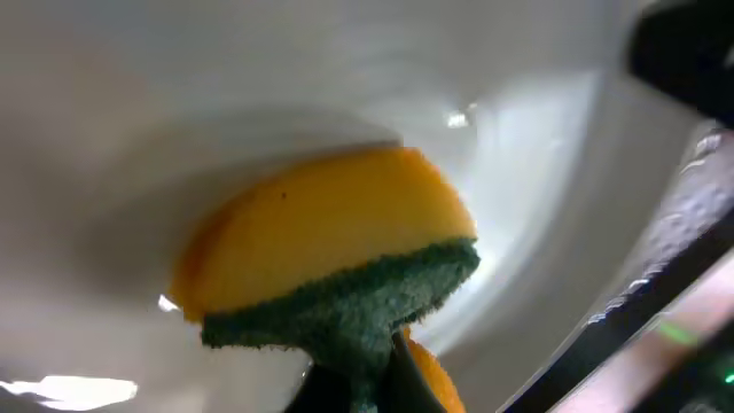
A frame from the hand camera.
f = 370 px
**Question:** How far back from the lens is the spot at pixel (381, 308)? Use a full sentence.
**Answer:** From where the picture was taken, the spot at pixel (381, 308) is about 3.0 in away.

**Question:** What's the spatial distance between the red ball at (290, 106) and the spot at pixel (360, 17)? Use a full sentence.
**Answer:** I can't see the red ball here.

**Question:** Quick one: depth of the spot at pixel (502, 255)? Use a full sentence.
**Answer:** The camera's distance to the spot at pixel (502, 255) comes out to 5.2 in.

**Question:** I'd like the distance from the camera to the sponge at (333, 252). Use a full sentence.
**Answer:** The z-distance from the camera to the sponge at (333, 252) is 3.0 in.

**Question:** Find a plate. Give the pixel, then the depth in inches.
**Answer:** (229, 93), 2.8 in

